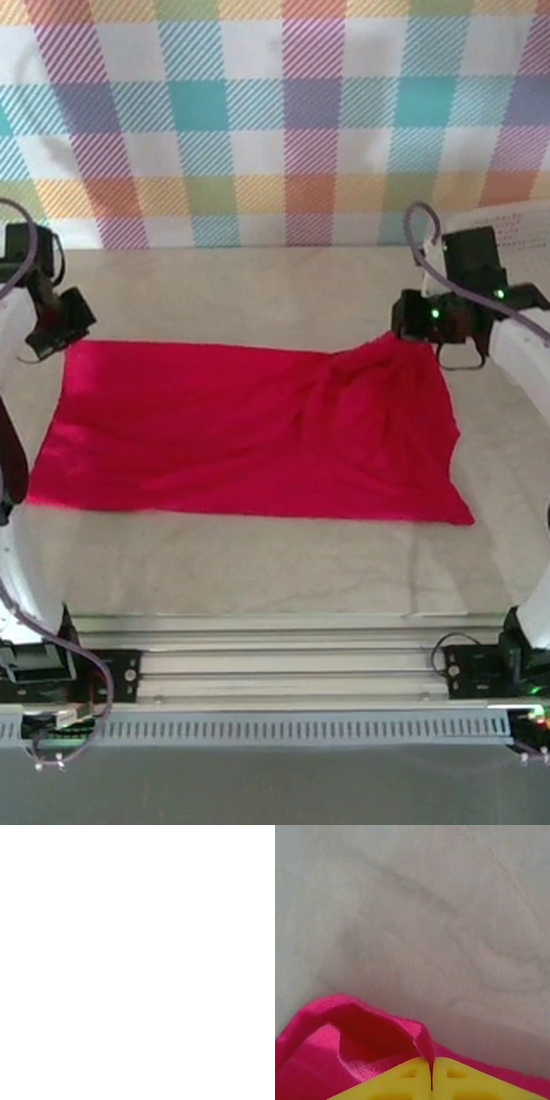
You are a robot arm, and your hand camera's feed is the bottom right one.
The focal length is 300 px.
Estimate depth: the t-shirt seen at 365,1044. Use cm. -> About 19.6 centimetres.
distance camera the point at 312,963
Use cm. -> 19.6 centimetres from the camera.
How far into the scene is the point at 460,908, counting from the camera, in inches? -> Roughly 8.2 inches from the viewpoint.
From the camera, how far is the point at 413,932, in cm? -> Its depth is about 20.5 centimetres.
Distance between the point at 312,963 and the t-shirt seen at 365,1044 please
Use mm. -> I get 62 millimetres.
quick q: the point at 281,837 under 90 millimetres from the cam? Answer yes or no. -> No
